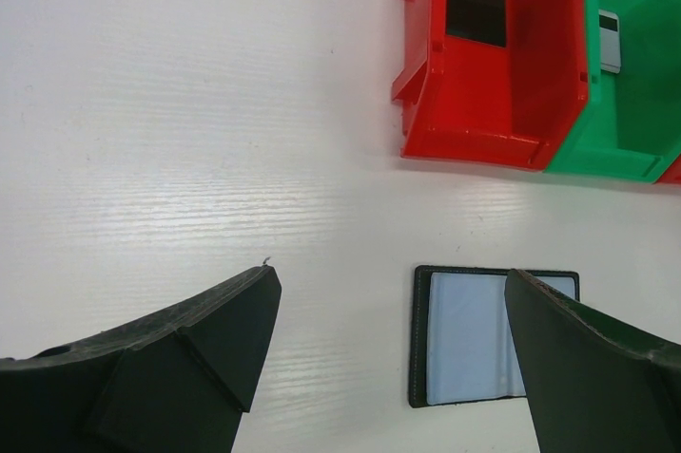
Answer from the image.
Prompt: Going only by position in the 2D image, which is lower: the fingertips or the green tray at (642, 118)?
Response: The fingertips.

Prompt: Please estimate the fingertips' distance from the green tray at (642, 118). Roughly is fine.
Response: 34 centimeters.

